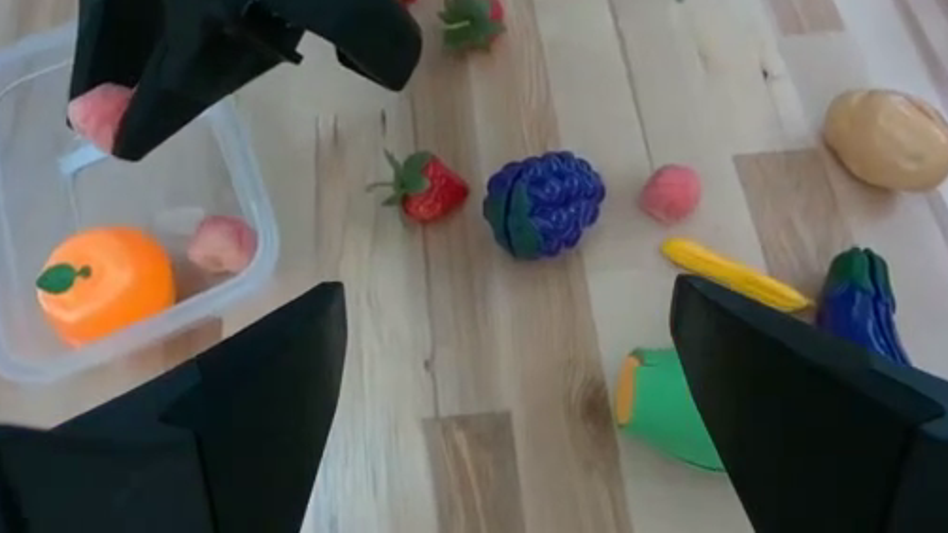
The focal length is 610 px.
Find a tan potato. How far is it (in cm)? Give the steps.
Position in the image: (890, 137)
Edge pixels: (879, 186), (903, 93)
Span in pixels = √((903 - 879)² + (186 - 93)²) = 96 px
Actual span ≈ 4.5 cm
Depth = focal length × actual span / span in pixels = 610 × 4.5 / 96 = 28.6 cm
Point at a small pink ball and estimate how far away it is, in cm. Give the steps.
Position in the image: (667, 201)
Edge pixels: (656, 218), (688, 169)
Span in pixels = √((688 - 656)² + (218 - 169)²) = 59 px
Actual span ≈ 2.8 cm
Depth = focal length × actual span / span in pixels = 610 × 2.8 / 59 = 28.9 cm
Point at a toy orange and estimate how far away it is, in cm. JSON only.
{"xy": [106, 284], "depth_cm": 24.7}
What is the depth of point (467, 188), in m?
0.302
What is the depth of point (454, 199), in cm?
29.8
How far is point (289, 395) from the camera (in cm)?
7.9
